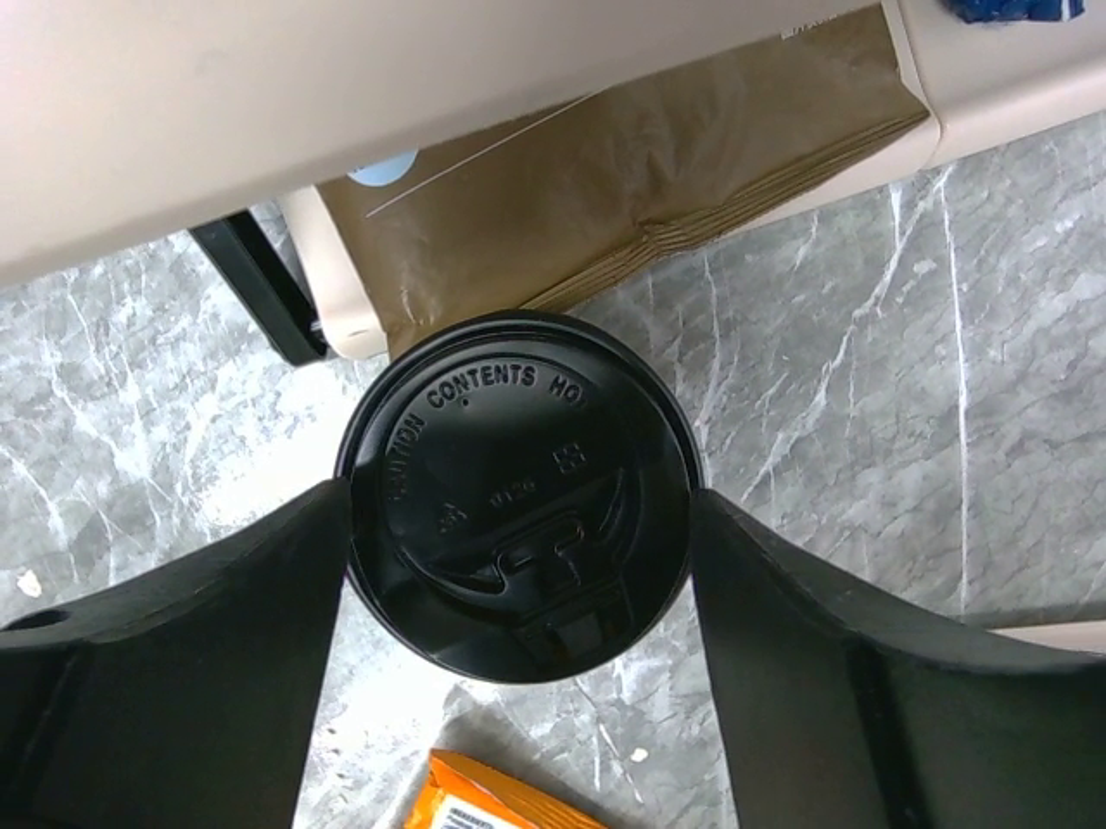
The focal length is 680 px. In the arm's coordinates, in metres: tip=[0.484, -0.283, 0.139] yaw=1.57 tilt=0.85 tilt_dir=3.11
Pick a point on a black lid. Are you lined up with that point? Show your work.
Black lid: at (521, 458)
Where the gripper would land if lowered straight down: (524, 495)
Error right in the image ~ -0.001 m
Error up in the image ~ 0.009 m
Image right, in the arm's axes = (cos(yaw), sin(yaw)) = (cos(1.57), sin(1.57)) = (0.001, 1.000)
Image up, in the arm's axes = (-sin(yaw), cos(yaw)) = (-1.000, 0.001)
Move = error right * image right + error up * image up = -0.001 * (0.001, 1.000) + 0.009 * (-1.000, 0.001) = (-0.009, -0.001) m
New position = tip + move = (0.484, -0.283) + (-0.009, -0.001) = (0.475, -0.284) m
Length of the move = sqrt((-0.009)**2 + (-0.001)**2) = 0.009 m
Lined up (within 0.02 m)? 0.009 < 0.02, so yes
